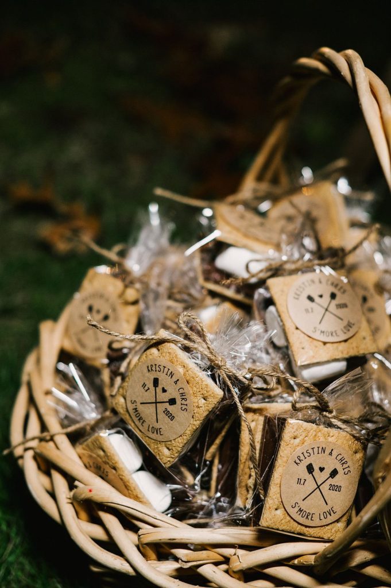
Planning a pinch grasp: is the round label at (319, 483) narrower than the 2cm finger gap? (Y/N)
N
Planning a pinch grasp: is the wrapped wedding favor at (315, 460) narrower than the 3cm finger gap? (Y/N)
N
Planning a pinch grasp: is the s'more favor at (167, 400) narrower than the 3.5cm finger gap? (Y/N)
N
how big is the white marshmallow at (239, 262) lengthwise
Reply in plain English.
Around 3.5cm, longest side.
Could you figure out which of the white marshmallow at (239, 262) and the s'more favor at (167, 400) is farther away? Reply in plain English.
The white marshmallow is the more distant one.
